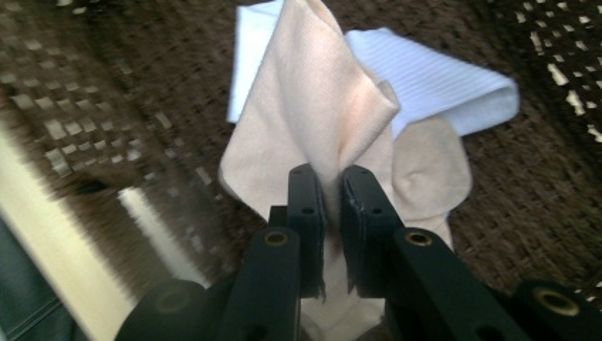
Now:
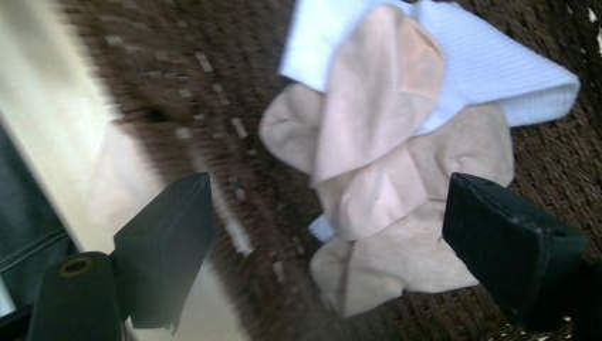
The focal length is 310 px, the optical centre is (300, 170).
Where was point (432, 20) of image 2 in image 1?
[361, 48]
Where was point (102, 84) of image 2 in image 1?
[32, 168]
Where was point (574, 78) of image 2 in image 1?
[508, 81]
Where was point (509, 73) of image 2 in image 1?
[443, 86]
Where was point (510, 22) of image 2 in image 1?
[442, 35]
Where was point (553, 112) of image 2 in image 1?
[500, 115]
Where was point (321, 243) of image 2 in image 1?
hidden
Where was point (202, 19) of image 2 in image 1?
[155, 82]
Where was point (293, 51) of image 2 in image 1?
[236, 98]
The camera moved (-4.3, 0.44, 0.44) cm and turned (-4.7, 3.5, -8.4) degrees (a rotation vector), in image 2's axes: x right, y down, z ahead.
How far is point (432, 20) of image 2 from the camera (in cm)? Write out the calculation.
Same point in image 1: (361, 48)
Lens distortion: small
Corrected for the turn = (361, 48) rotated by (4.7, -3.5, 8.4) degrees = (363, 29)
Shift in x = 363 − 432 = -69 px
Pixels from centre = 363 − 300 = 63 px
Depth = (focal length × move right − pixels from centre × move ahead) / shift = (310 × (-4.3) − 63 × 0.44) / (-69) = (-1333 − 27.72) / (-69) = -1360.72 / (-69) = 19.7 cm
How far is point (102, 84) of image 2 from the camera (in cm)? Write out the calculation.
Same point in image 1: (32, 168)
Lens distortion: small
Corrected for the turn = (32, 168) rotated by (4.7, -3.5, 8.4) degrees = (0, 98)
Shift in x = 0 − 102 = -102 px
Pixels from centre = 0 − 300 = -300 px
Depth = (focal length × move right − pixels from centre × move ahead) / shift = (310 × (-4.3) − (-300) × 0.44) / (-102) = (-1333 − (-132)) / (-102) = -1201 / (-102) = 11.8 cm
